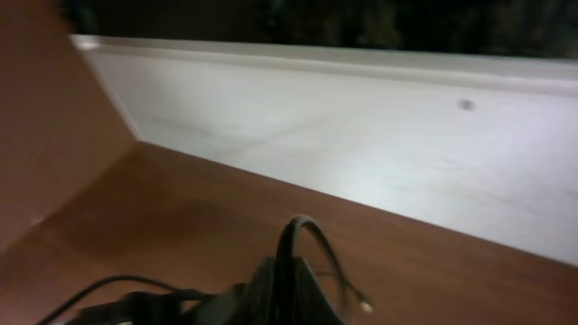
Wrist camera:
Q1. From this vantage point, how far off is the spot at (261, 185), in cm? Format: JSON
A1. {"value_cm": 87.8}

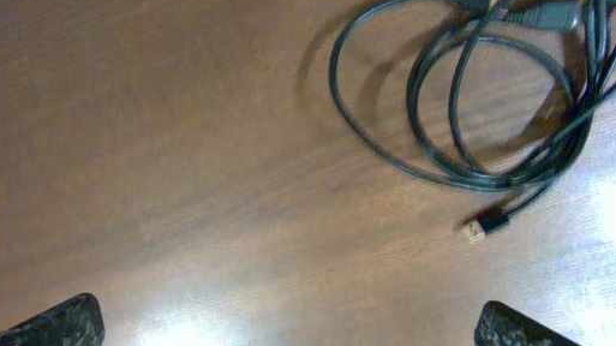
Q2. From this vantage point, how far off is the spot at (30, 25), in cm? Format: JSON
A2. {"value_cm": 30.7}

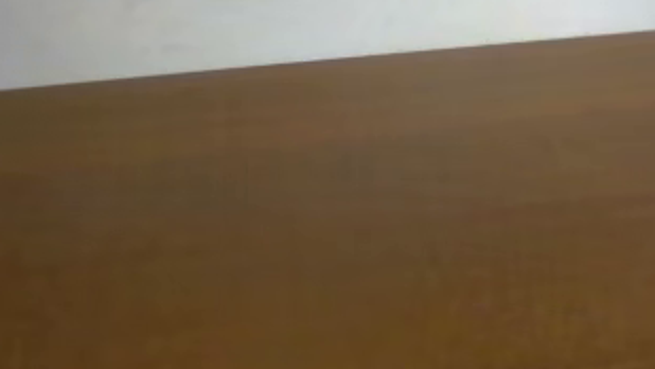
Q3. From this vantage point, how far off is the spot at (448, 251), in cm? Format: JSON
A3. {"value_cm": 39.5}

